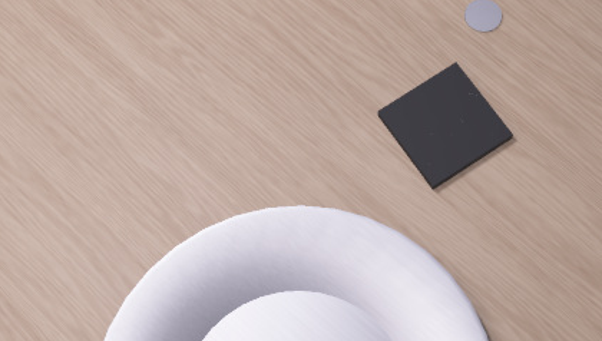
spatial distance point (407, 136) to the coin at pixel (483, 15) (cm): 11
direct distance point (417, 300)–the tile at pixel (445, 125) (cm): 12
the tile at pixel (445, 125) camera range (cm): 81
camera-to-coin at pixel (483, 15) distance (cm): 84
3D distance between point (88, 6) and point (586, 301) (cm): 40
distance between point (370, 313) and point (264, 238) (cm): 8
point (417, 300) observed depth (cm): 77
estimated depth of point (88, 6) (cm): 87
